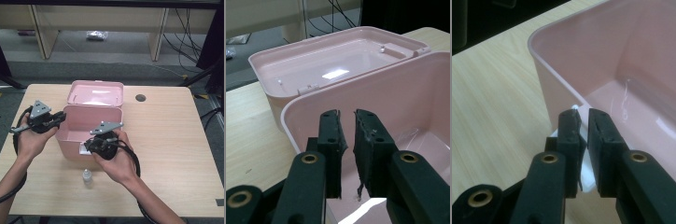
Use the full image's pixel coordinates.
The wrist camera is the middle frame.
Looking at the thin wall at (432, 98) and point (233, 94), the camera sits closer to the thin wall at (432, 98).
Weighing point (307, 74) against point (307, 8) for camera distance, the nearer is point (307, 74).
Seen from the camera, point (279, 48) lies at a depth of 31.2 centimetres.
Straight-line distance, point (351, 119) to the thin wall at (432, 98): 12.8 centimetres.
